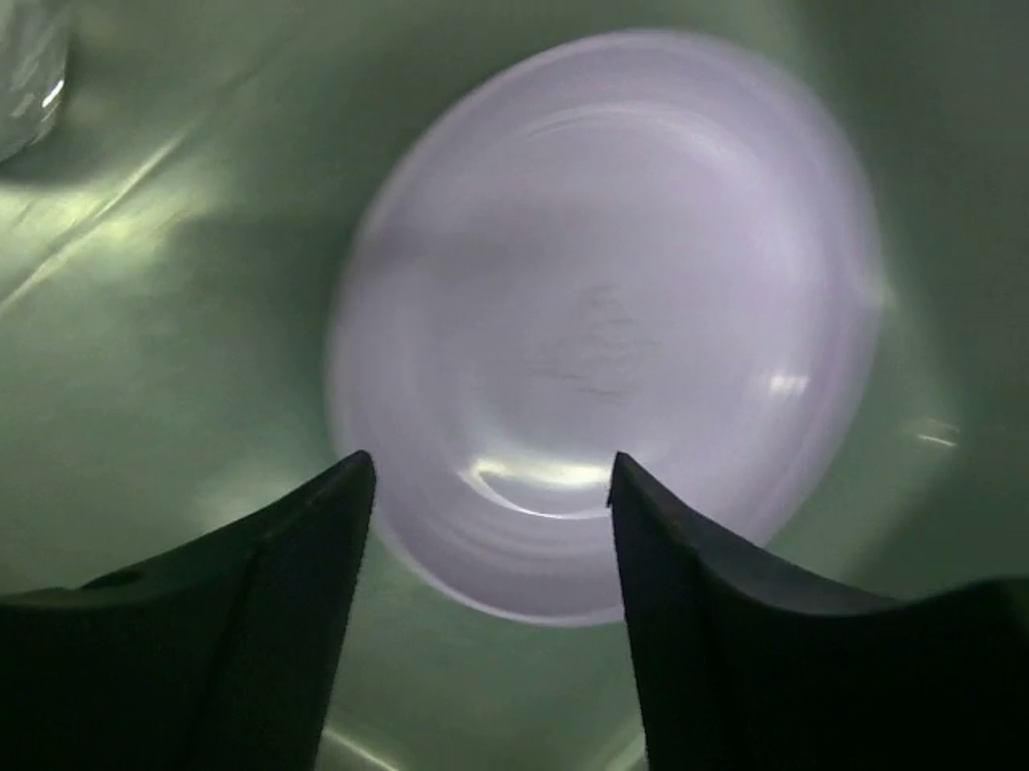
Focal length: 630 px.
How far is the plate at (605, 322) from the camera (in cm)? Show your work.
Real size ≈ 21.5 cm
Opposite edges: (350, 452), (869, 188)
Size in the image = √((869 - 350)² + (452 - 188)²) = 582 px
Depth = focal length · real size / size in the image = 630 · 21.5 / 582 = 23.3 cm
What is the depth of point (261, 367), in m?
0.19
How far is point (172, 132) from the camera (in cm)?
16.2
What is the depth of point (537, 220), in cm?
20.2
